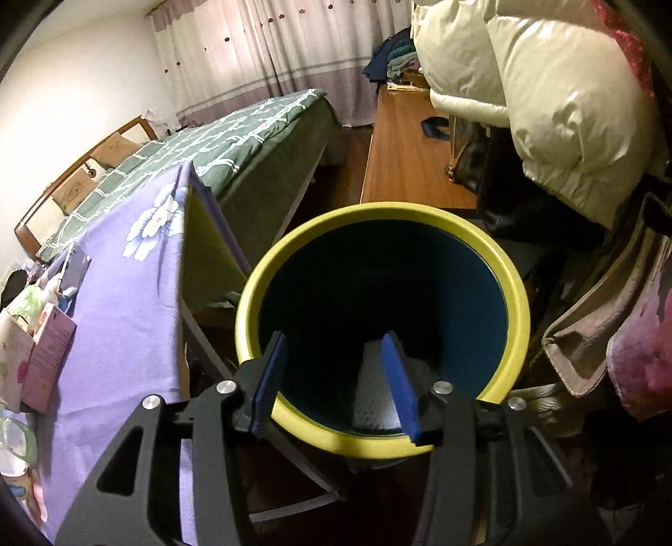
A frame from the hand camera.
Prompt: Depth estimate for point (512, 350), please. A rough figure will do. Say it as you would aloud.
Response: fourteen centimetres

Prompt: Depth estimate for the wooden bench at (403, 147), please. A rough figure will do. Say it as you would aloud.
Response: sixty-four centimetres

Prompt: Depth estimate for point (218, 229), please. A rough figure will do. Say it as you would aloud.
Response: forty-eight centimetres

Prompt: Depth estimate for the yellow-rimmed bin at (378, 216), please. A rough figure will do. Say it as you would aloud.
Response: twenty-seven centimetres

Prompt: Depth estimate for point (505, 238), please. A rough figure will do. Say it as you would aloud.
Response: twenty-six centimetres

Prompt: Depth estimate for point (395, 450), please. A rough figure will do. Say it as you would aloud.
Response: twelve centimetres

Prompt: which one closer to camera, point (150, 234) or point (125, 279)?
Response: point (125, 279)

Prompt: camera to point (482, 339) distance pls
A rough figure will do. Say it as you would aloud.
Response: twenty-one centimetres

